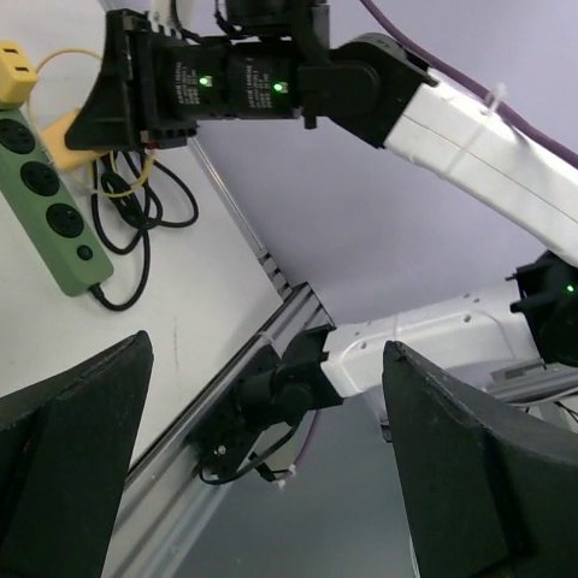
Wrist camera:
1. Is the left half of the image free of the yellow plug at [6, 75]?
no
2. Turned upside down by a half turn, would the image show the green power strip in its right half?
yes
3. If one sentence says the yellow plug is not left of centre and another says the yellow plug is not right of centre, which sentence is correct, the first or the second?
the second
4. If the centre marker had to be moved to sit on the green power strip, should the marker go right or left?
left
